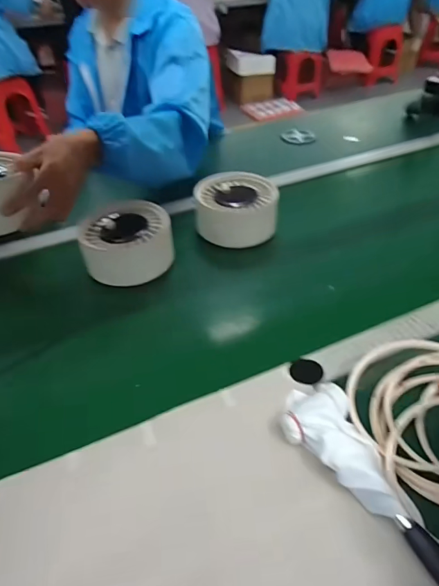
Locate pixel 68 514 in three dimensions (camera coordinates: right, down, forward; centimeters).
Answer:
(-14.5, 21.2, 37.8)

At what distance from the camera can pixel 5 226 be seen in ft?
1.757

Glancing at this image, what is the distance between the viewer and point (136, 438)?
1.363ft

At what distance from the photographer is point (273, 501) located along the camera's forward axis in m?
0.379

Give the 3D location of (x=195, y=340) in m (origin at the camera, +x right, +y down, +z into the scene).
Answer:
(-0.048, 0.095, 0.790)

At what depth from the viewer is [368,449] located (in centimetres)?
38.0

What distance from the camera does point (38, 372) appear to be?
645 millimetres

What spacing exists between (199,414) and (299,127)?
2.789 feet

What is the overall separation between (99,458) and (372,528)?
0.874ft

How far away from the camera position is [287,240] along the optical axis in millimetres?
1034

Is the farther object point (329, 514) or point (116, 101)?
point (116, 101)

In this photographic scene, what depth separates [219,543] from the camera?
366mm

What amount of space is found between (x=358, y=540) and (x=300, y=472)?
2.88 inches

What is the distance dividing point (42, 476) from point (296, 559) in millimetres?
253

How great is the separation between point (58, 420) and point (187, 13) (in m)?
0.843

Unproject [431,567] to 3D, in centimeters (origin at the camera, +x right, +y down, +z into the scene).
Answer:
(16.9, 21.9, 31.5)

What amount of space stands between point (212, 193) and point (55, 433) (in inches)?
19.07

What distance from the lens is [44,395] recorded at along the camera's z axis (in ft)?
2.137

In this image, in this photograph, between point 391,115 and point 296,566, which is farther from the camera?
point 391,115

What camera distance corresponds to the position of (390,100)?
3.610 ft

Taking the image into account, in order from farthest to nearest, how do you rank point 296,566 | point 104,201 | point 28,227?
point 104,201
point 28,227
point 296,566

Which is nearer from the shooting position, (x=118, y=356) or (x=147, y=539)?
(x=147, y=539)

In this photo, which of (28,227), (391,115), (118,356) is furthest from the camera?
(391,115)
